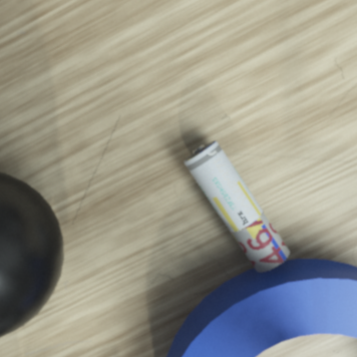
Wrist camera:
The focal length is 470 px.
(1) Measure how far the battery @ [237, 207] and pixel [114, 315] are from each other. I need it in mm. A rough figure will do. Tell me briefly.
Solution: Looks like 67 millimetres.
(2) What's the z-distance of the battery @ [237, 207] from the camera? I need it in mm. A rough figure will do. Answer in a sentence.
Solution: The battery @ [237, 207] sits about 168 millimetres away.
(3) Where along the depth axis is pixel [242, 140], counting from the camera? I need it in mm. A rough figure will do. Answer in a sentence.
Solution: The camera is 180 millimetres from pixel [242, 140].
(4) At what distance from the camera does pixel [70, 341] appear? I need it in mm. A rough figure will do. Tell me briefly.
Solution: 187 millimetres from the camera.
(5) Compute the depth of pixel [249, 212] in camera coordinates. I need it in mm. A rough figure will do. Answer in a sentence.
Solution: I'd estimate 169 millimetres.
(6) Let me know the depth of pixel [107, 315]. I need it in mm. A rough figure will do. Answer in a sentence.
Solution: It's about 186 millimetres away.
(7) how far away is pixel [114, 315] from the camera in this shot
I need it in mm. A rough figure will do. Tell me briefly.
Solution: 186 millimetres, roughly.
